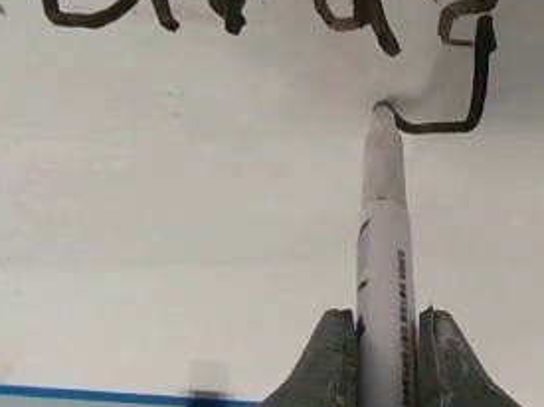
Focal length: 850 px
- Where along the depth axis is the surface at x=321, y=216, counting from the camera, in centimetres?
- roughly 20.9 centimeters
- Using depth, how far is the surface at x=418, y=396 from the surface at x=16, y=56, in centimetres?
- roughly 11.0 centimeters
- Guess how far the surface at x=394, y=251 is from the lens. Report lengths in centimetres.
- roughly 14.6 centimeters
